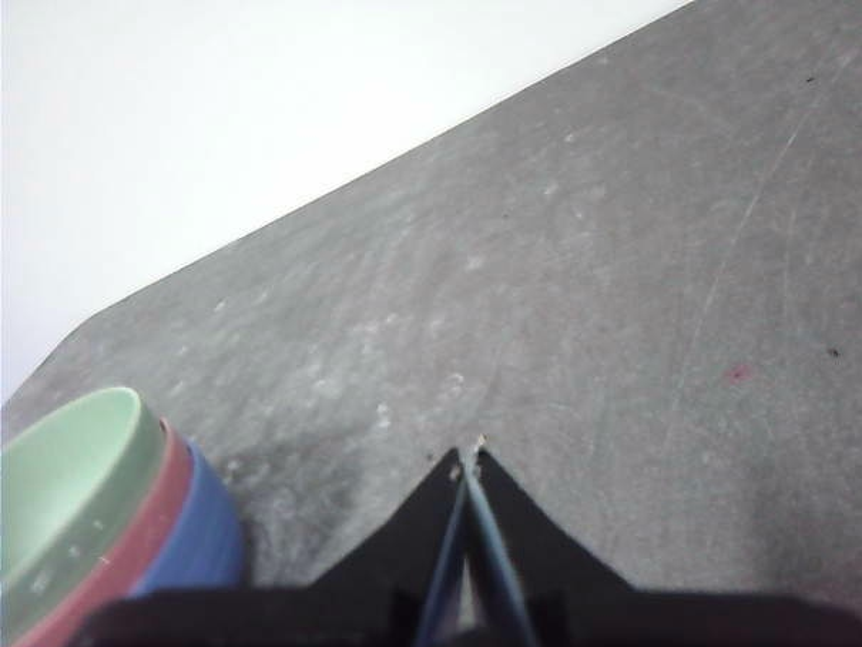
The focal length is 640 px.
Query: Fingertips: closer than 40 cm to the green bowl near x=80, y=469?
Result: yes
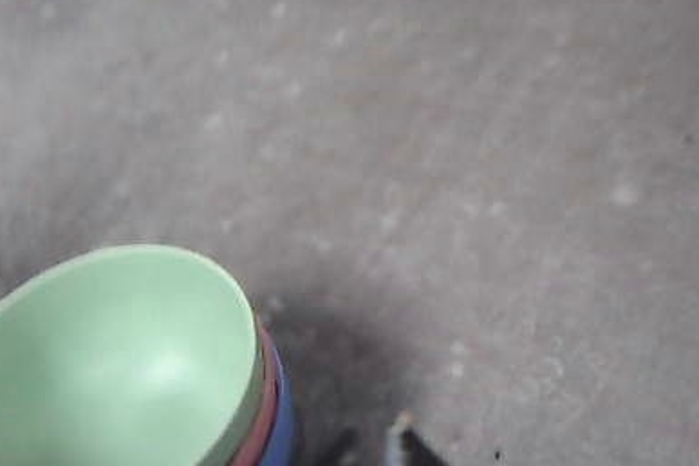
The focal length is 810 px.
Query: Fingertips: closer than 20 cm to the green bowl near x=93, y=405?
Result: no
